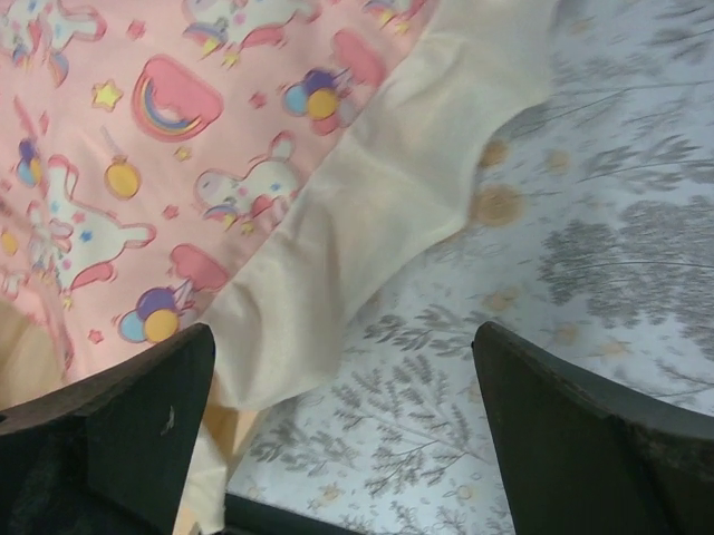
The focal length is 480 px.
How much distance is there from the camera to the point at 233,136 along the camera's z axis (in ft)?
0.71

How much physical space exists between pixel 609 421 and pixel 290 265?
0.556 ft

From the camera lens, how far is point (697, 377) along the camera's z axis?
29.3 cm

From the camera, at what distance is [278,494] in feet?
1.18

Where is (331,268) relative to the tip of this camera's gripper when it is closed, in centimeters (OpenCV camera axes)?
(-0.9, -2.0, 10.0)

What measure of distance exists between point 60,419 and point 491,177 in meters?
0.32

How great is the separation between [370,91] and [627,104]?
0.648 ft

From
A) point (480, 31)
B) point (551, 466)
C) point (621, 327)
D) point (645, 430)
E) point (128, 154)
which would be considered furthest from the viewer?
point (621, 327)

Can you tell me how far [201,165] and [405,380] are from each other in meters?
0.21

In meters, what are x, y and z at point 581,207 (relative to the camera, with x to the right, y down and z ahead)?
(0.150, -0.040, 0.325)

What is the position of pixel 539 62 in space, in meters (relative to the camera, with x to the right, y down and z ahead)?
(0.097, -0.109, 0.259)

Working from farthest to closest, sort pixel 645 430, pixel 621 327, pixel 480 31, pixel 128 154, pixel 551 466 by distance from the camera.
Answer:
pixel 621 327 > pixel 480 31 > pixel 128 154 > pixel 551 466 > pixel 645 430

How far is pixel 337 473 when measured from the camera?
34.9 cm

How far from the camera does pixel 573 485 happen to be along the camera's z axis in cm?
8.5

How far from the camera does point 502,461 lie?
0.12m

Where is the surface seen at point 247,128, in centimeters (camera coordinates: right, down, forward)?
(-5.0, -6.2, 21.6)

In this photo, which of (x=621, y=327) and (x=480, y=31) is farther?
(x=621, y=327)

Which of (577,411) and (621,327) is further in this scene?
(621,327)

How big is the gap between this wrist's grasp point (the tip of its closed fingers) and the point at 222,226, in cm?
9.9

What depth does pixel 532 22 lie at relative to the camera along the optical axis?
0.25 m

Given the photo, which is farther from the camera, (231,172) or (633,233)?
(633,233)

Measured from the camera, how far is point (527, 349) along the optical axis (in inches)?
4.56

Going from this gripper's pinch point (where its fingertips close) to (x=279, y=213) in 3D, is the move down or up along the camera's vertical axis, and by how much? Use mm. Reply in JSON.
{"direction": "up", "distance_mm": 46}

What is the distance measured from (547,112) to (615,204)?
79mm

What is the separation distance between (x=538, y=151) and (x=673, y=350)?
0.15 metres

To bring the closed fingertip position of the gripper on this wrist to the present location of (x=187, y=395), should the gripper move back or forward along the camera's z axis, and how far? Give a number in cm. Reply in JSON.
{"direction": "back", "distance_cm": 2.6}

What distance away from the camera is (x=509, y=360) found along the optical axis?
0.12m
